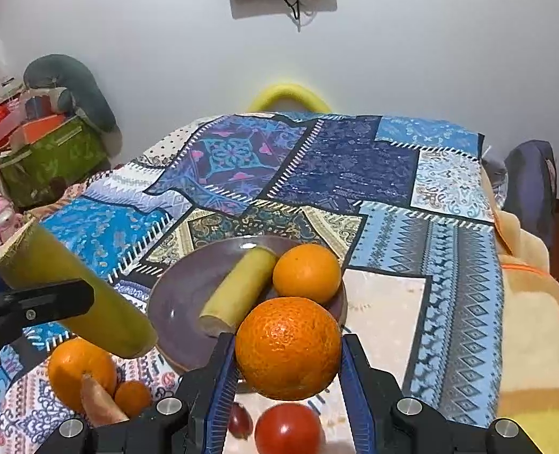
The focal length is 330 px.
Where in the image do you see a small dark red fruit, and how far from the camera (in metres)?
(240,420), 0.213 metres

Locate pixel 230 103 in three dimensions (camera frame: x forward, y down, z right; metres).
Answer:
(1.384, -0.545, -0.212)

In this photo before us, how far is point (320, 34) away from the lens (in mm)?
1140

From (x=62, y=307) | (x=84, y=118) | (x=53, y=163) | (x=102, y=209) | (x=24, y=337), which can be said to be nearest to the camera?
(x=62, y=307)

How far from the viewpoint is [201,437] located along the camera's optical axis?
0.203 ft

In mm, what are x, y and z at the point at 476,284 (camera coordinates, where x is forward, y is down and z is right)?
(296, 54, 204)

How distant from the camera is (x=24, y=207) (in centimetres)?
134.0

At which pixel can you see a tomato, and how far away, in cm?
(287, 434), 18.3 cm

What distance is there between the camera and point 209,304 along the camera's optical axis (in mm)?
283

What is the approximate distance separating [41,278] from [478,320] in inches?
13.53

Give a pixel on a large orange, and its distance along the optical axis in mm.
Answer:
(289,348), 101 mm

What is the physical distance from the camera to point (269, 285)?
33.3 cm

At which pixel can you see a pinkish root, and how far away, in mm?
(101,400), 197 mm

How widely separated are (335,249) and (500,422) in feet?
1.110

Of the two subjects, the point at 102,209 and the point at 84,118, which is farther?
the point at 84,118

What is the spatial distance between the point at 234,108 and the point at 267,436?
1.393m

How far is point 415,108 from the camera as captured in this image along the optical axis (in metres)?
1.227

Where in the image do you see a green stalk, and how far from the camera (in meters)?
(109, 318), 0.169 meters

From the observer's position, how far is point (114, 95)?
4.687 feet

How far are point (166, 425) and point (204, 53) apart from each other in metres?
1.468

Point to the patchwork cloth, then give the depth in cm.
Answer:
[348,166], 52.1 cm

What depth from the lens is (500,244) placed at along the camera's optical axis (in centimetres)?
37.7
